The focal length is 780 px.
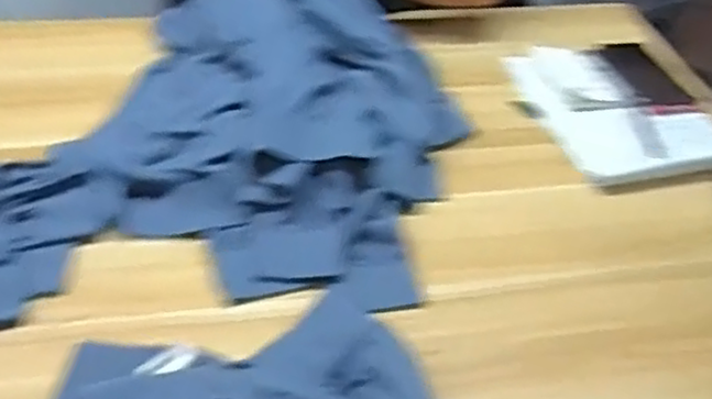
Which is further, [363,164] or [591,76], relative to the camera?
[591,76]

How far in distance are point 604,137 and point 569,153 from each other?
6.1cm

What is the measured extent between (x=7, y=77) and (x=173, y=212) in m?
0.42

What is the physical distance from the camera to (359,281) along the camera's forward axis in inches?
28.17

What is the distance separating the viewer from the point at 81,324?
680 mm

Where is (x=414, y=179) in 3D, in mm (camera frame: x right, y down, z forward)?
(62, -21, 815)

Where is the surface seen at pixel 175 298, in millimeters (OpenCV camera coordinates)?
(-161, 89, 713)

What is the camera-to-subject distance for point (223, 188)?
0.78 metres

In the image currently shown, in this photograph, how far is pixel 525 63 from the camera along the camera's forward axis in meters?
1.02

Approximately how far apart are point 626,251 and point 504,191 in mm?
141

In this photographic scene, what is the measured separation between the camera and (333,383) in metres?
0.61

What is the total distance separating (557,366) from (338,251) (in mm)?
227

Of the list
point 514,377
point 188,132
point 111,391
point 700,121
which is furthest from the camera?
point 700,121

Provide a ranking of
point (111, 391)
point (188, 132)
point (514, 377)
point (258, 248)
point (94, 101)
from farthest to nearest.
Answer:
point (94, 101)
point (188, 132)
point (258, 248)
point (514, 377)
point (111, 391)

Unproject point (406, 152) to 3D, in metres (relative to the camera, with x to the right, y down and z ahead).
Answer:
(0.054, -0.050, 0.824)

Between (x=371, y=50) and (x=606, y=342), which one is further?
(x=371, y=50)

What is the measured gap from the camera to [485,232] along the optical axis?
2.572 ft

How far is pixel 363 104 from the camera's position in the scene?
2.776 ft

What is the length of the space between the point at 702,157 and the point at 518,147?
8.40 inches

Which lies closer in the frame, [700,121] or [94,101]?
[700,121]

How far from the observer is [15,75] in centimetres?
105.0

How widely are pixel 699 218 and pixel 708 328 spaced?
0.15 meters

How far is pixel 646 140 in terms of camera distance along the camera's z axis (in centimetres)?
91.0
